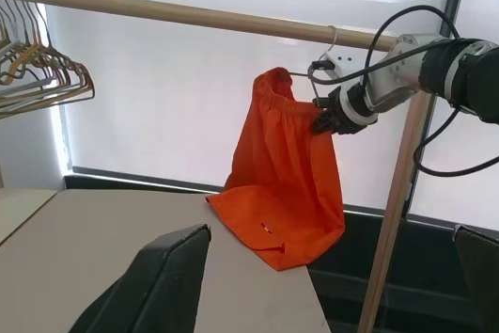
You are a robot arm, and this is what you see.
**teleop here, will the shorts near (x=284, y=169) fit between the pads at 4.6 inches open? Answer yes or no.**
No.

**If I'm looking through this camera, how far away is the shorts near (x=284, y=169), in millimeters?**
620

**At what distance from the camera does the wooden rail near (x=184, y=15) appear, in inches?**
23.8

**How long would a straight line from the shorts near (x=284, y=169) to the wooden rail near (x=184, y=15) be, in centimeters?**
30.2

